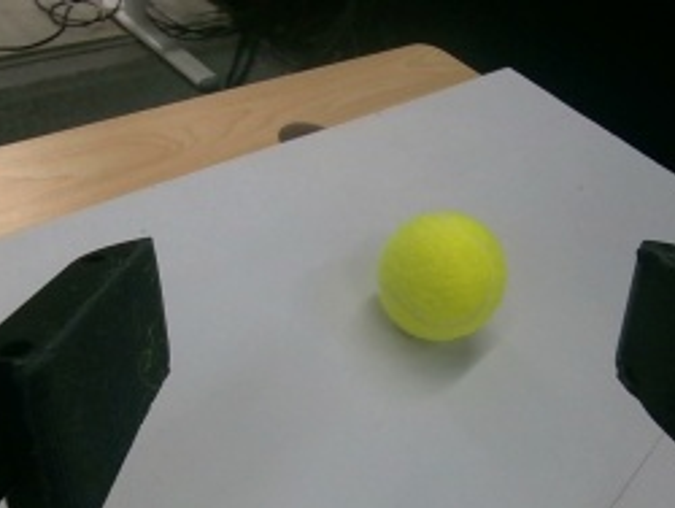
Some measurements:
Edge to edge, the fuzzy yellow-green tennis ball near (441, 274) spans 62 millimeters.
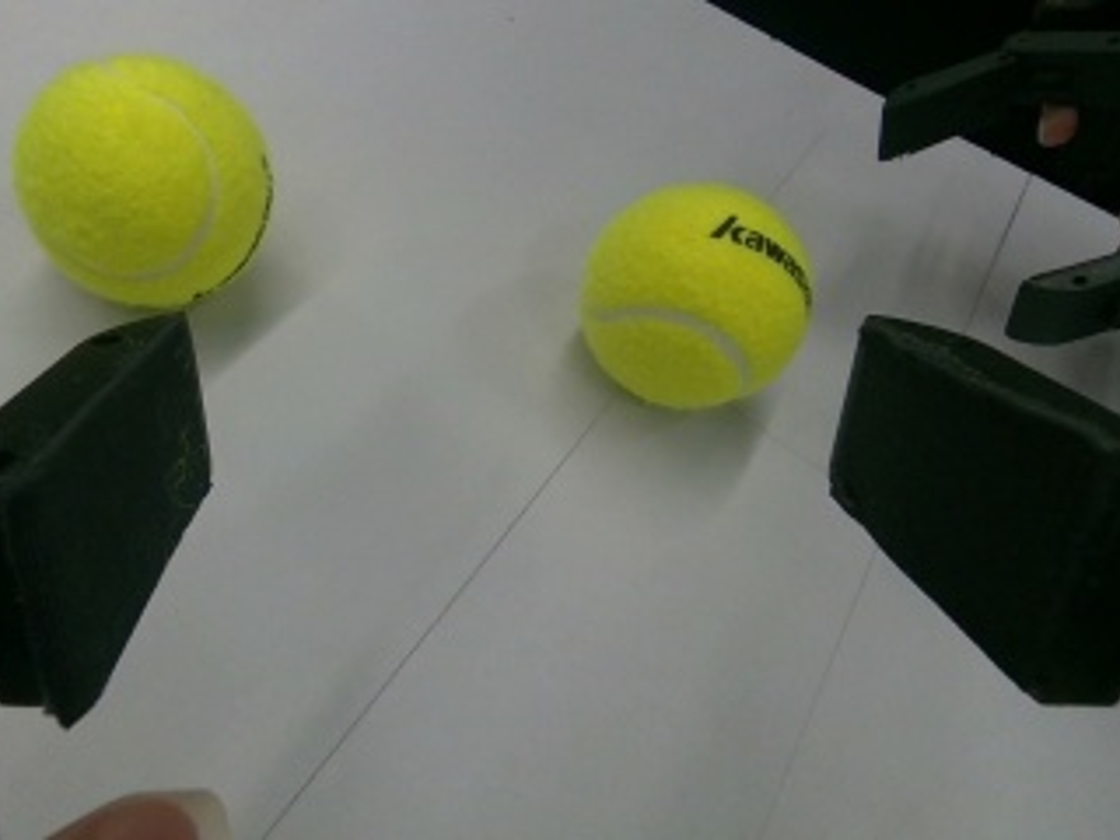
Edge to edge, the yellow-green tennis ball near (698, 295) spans 62 millimeters.
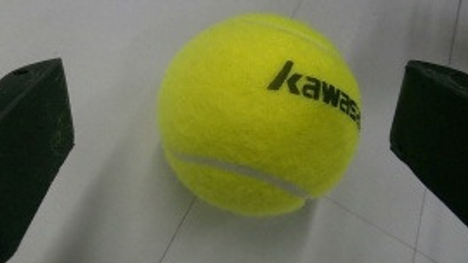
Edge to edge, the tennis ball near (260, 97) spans 59 millimeters.
